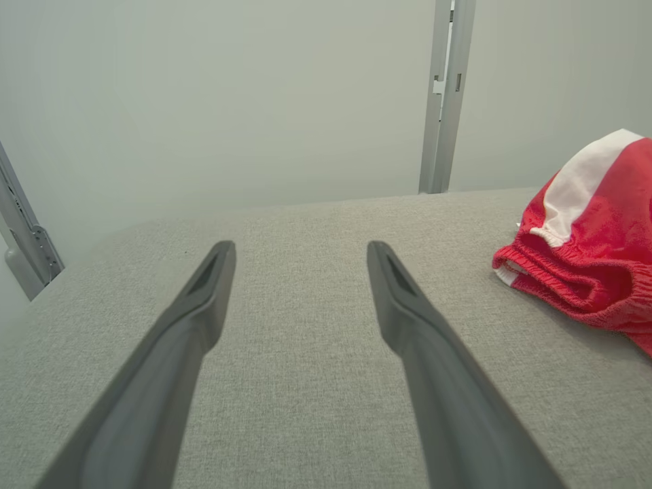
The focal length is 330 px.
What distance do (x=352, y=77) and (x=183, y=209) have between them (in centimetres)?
48.3

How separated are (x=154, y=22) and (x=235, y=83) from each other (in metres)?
0.183

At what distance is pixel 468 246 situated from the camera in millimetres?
363

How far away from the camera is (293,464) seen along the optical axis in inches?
7.60

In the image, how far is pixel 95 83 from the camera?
0.608 m

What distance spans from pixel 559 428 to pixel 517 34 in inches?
28.42

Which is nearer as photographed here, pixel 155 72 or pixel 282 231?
pixel 282 231

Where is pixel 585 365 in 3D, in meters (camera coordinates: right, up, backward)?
(0.176, -0.082, -0.243)

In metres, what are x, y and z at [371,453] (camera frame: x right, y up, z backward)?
(0.026, -0.122, -0.199)

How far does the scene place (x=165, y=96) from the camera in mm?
638

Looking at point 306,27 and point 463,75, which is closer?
point 306,27

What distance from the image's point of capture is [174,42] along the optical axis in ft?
1.947

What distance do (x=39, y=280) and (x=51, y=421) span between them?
701 mm

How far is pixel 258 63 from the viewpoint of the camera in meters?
0.631

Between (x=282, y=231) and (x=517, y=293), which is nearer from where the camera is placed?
(x=517, y=293)

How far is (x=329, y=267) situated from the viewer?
339mm

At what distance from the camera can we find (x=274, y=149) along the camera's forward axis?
72.4cm
